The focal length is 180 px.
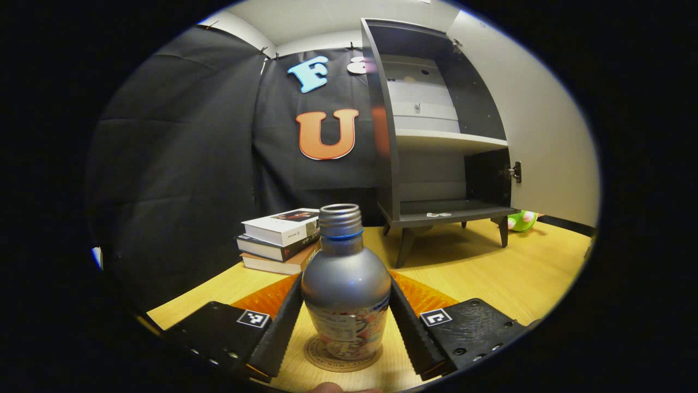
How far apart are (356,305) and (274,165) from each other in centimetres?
80.1

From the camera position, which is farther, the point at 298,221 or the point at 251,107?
the point at 251,107

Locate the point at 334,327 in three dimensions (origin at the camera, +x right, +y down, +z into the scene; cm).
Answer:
(-0.9, 10.5, 9.2)

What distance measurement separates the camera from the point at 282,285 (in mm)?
117

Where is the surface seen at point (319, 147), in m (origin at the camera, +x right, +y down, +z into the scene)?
(-0.125, -0.264, 0.751)

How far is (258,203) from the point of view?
0.78 metres

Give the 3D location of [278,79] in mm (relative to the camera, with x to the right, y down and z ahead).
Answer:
(-411, -813, 760)

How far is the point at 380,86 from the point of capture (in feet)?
1.01

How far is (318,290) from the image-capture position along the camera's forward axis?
9.5 centimetres

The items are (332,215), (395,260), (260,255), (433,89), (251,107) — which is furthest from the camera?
(251,107)

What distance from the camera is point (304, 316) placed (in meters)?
0.21

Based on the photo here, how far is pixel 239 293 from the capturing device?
245 millimetres

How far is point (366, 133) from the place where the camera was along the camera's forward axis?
73.5 cm

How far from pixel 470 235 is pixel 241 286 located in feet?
2.26

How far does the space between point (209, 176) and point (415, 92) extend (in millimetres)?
921

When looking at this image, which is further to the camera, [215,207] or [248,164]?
[248,164]

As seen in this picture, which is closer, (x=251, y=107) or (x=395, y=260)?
(x=395, y=260)

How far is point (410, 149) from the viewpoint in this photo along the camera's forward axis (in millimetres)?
455

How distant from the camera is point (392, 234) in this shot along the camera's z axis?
1.987 ft

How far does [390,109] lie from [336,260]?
33.3 centimetres

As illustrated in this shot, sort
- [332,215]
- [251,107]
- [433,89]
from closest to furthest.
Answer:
[332,215] < [433,89] < [251,107]

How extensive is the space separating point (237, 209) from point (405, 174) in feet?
2.37

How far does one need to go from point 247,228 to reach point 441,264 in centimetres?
48.7
